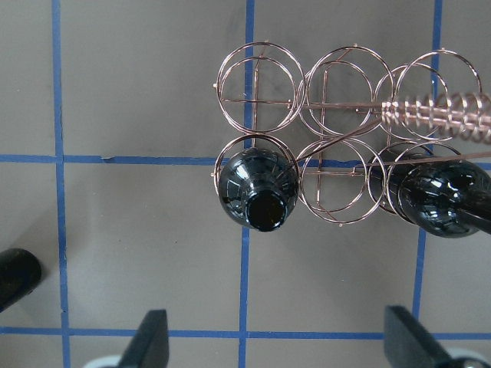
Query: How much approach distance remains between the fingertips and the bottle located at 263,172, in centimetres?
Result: 13.6cm
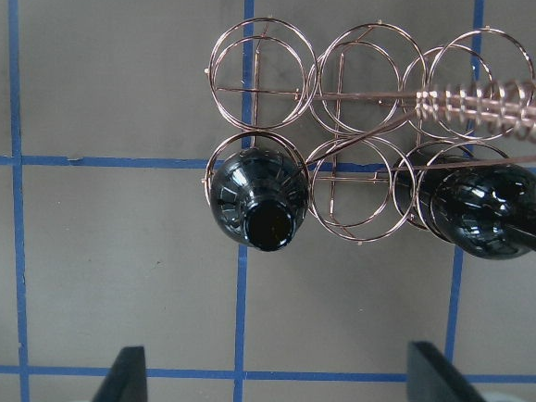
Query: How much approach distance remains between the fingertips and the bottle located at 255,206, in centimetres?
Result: 5.3cm
